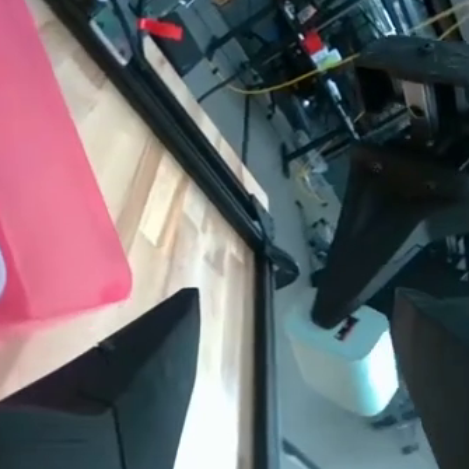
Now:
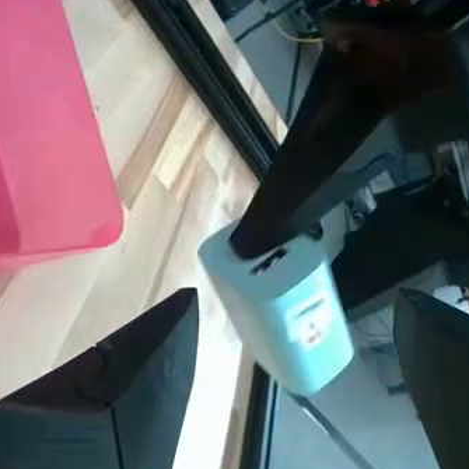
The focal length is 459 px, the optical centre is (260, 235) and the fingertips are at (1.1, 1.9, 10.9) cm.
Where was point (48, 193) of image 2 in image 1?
[55, 259]
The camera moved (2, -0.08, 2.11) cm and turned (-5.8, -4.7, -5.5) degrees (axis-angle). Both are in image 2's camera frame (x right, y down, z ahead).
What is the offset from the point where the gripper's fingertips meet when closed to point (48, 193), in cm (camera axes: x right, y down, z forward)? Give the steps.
Same point in image 1: (55, 259)
Lens distortion: small
With the camera's turn undone = (55, 259) rotated by (5.8, 4.7, 5.5) degrees = (99, 195)
Disparity in x = 99 − 48 = 51 px
Pixels from centre = 99 − 260 = -161 px
Depth = (focal length × move right − pixels from centre × move ahead) / disparity = (459 × 2 − (-161) × 2.11) / 51 = (918 − (-339.71)) / 51 = 1257.71 / 51 = 24.7 cm
Right of the camera = (x − centre x) × depth / focal length = (48 − 260) × 24.7 / 459 = -11.4 cm
Down from the camera = (y − centre y) × depth / focal length = (193 − 235) × 24.7 / 459 = -2.3 cm
From the fingertips = (right, down, depth) − fingertips = (-11.4, -2.3, 24.7) − (1.1, 1.9, 10.9) = (-12.5, -4.2, 13.8) cm
Between the fingers? no
